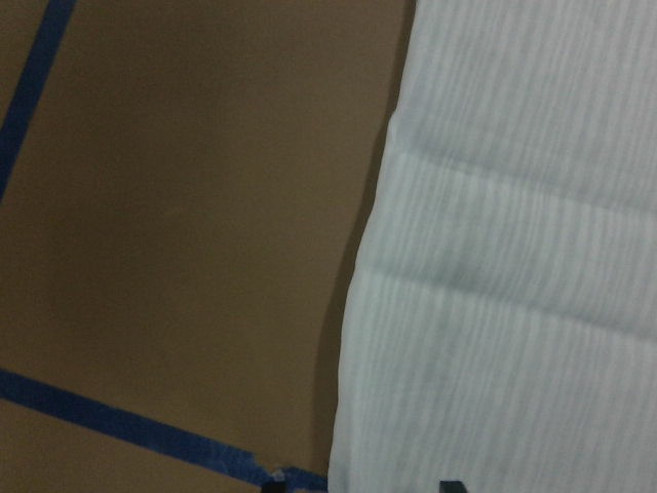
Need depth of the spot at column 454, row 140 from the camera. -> It's 17.3 cm away.
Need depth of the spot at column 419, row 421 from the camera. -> It's 16.5 cm away.
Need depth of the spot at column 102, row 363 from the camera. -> It's 16.9 cm away.
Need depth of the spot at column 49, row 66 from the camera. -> It's 17.7 cm away.
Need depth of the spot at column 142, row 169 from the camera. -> It's 17.4 cm away.
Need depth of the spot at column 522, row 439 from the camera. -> It's 16.3 cm away.
